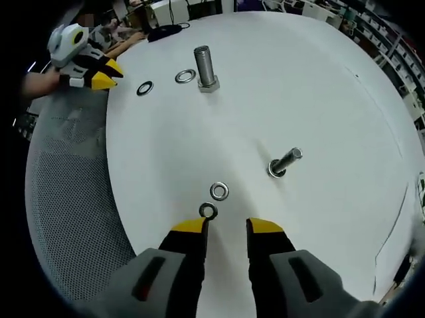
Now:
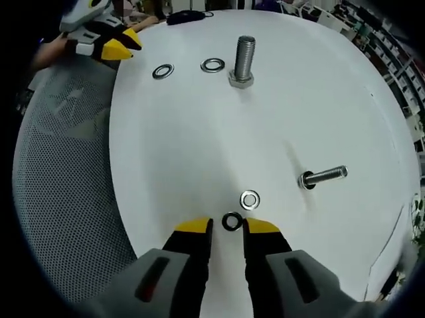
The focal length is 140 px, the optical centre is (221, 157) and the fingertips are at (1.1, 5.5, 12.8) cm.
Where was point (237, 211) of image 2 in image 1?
[210, 202]
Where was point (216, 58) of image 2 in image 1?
[189, 69]
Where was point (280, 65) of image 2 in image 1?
[249, 63]
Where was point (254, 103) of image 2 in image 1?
[221, 104]
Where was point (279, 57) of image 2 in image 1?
[249, 55]
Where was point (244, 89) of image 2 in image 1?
[211, 93]
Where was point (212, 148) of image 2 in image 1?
[185, 150]
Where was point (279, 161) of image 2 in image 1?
[246, 153]
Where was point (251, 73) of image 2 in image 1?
[216, 77]
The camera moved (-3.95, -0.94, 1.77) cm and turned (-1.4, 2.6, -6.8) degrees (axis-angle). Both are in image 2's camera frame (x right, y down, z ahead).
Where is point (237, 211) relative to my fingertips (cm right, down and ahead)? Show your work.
In image 1: (210, 202)
Lens distortion: small
Corrected for the turn = (210, 202) rotated by (1.4, -2.6, 6.8) degrees = (199, 197)
Parallax in x = 199 − 237 = -38 px
Pixels from centre = 199 − 221 = -22 px
Depth = (focal length × move right − pixels from centre × move ahead) / parallax = (140 × (-3.95) − (-22) × 1.77) / (-38) = (-553 − (-38.94)) / (-38) = -514.06 / (-38) = 13.5 cm
Right of the camera ≈ 1.7 cm
Down from the camera ≈ 5.6 cm
From the fingertips = (right, down, depth) − fingertips = (1.7, 5.6, 13.5) − (1.1, 5.5, 12.8) = (0.6, 0.1, 0.7) cm
Is that point where the fingertips would close? maybe
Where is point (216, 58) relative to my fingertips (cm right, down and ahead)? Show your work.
In image 1: (189, 69)
Lens distortion: too large to triangulate
Estimated depth ≈ 18.1 cm
Right of the camera ≈ -0.7 cm
Down from the camera ≈ -15.6 cm
From the fingertips = (right, down, depth) − fingertips = (-0.7, -15.6, 18.1) − (1.1, 5.5, 12.8) = (-1.8, -21.1, 5.3) cm
Is that point where the fingertips would close? no
